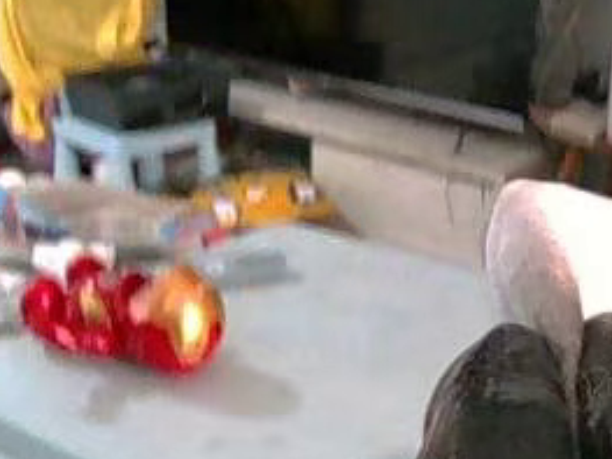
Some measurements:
> If you stretched a string from the small white scrap seen at (x=564, y=243) straight to the spot at (x=152, y=276), how long would it be?
About 852 mm apart.
> Which object lies further away from the lens, the spot at (x=159, y=373) or the small white scrap seen at (x=564, y=243)?
I'd go with the spot at (x=159, y=373).
> how far away is the spot at (x=308, y=339) from the spot at (x=159, y=373)
The distance is about 153 mm.
> Estimate, in the real 3D scene, the distance from the spot at (x=375, y=348) to the spot at (x=257, y=276).
I'd say 204 mm.
> How far from the camera would you say the spot at (x=261, y=422) is?
Roughly 854 mm from the viewpoint.
> What depth would a depth sensor at the camera report for the spot at (x=152, y=276)?
I'd estimate 934 mm.
> How far into the scene is the spot at (x=75, y=376), counting from the camera?
Roughly 932 mm.
